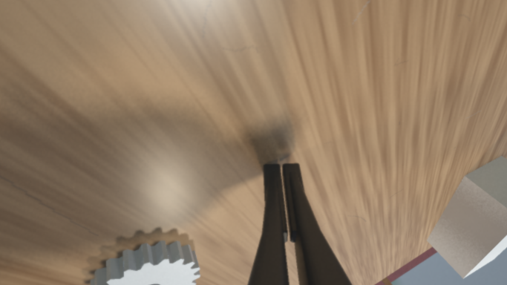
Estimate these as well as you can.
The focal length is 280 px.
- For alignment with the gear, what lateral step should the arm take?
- left by 63 mm
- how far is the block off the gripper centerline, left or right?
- right by 196 mm
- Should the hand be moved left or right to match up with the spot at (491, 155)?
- right
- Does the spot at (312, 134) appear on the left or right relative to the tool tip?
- right
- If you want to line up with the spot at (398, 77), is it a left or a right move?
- right
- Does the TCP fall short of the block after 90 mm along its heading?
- no
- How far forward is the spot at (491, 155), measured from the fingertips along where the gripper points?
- 89 mm
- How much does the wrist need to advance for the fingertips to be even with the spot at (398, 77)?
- 25 mm
